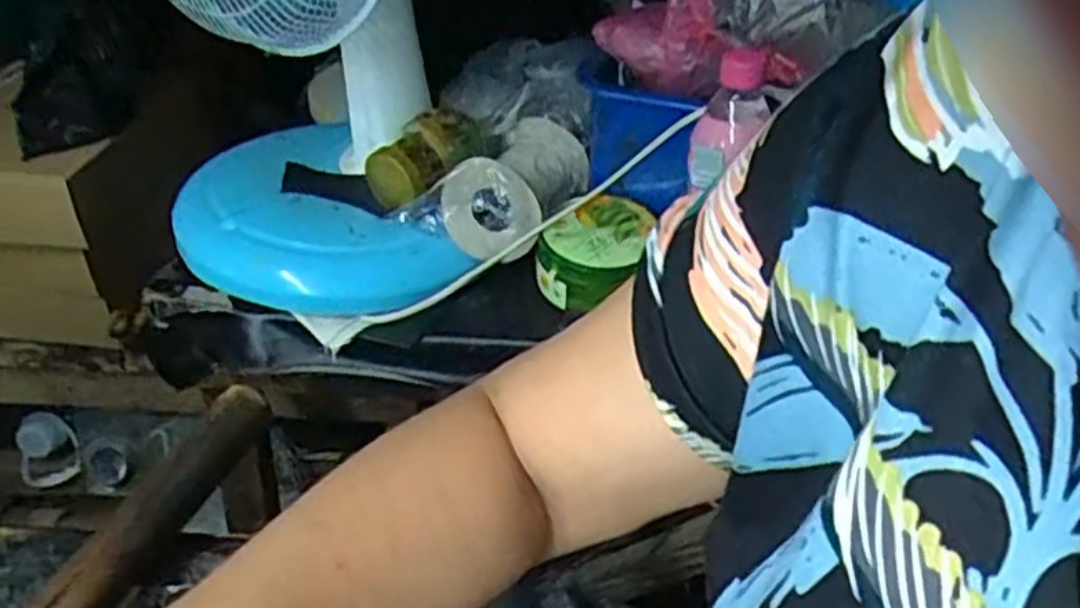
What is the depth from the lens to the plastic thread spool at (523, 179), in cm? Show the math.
Edges: (446, 231), (577, 138)
True span parallel to the image plane ≈ 13.4 cm
Span in pixels = √((577 - 446)² + (231 - 138)²) = 161 px
Focal length ≈ 840 px
Depth = focal length · true span / span in pixels = 840 · 13.4 / 161 = 69.9 cm
